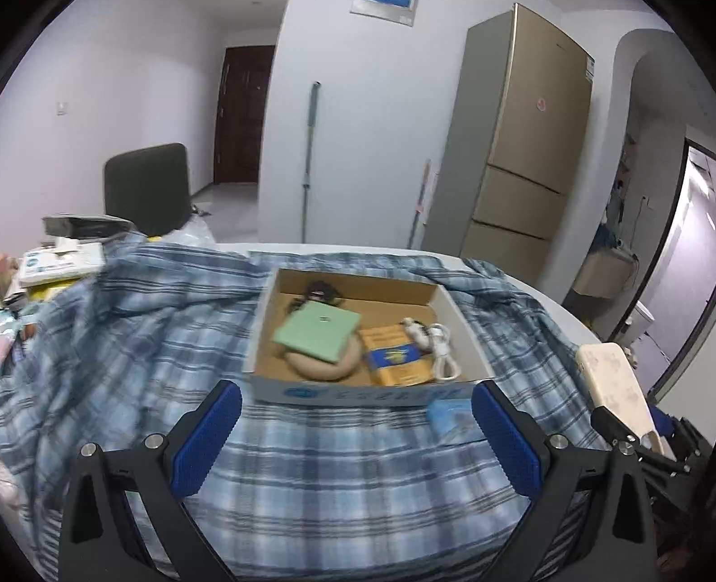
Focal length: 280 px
Q1. Let me know the depth of the spot at pixel (470, 463). [cm]
A1. 20.8 centimeters

Q2. Give me the depth of the spot at pixel (229, 89). [cm]
A2. 278.5 centimeters

Q3. What is the depth value of the spot at pixel (202, 154) (cm)?
A3. 295.1 centimeters

Q4. What distance is the spot at pixel (444, 493) from the camera at (cm)?
A4. 18.1 centimeters

Q5. Which is nearest the camera out of the spot at pixel (399, 276) and the spot at pixel (160, 135)?
A5. The spot at pixel (399, 276)

